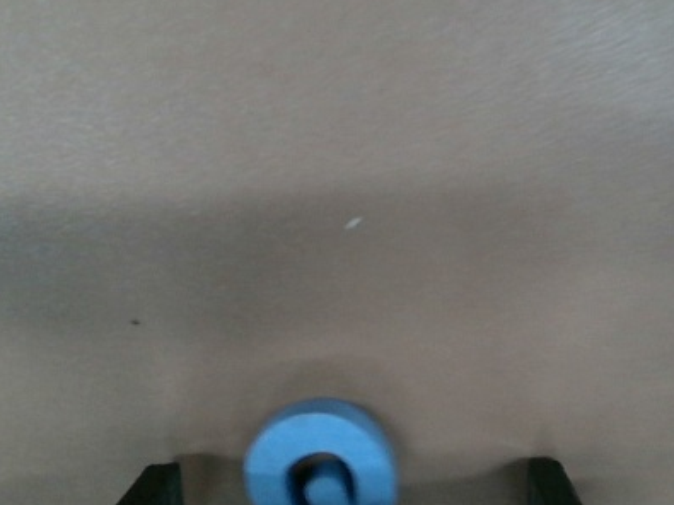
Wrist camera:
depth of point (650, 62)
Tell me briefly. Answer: Along the camera's viewing axis, point (650, 62) is 0.13 meters out.
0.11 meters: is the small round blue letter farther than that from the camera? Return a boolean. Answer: true
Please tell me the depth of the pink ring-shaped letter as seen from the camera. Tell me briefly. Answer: I can't spot any pink ring-shaped letter.
